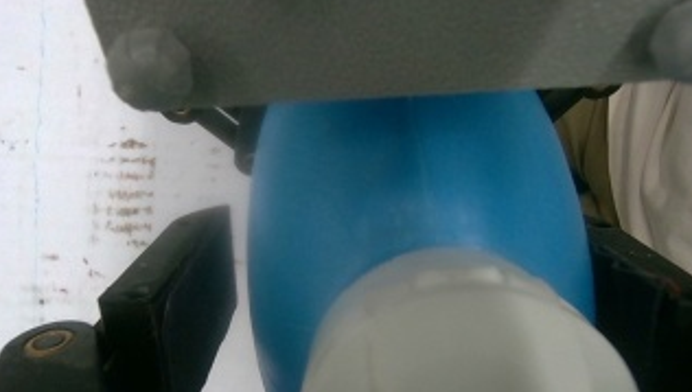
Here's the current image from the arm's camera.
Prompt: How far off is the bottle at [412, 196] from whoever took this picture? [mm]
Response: 71 mm

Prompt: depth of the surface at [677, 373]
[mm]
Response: 72 mm

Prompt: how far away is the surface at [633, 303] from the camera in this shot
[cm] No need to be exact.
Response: 8 cm

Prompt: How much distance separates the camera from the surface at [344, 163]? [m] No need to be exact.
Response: 0.07 m

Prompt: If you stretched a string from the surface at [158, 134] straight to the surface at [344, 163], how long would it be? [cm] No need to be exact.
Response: 27 cm

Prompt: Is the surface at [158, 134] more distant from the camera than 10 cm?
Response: yep

